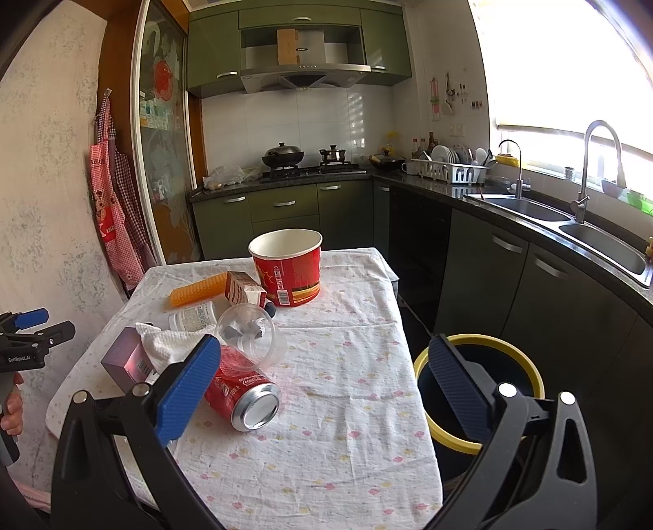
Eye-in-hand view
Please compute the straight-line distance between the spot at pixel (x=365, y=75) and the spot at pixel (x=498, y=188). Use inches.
50.1
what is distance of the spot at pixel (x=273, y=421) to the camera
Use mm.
238
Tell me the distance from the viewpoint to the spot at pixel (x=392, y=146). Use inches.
79.2
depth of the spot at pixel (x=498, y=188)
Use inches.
41.4
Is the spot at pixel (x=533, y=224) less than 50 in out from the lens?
yes
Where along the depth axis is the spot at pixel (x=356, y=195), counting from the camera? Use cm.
169.0
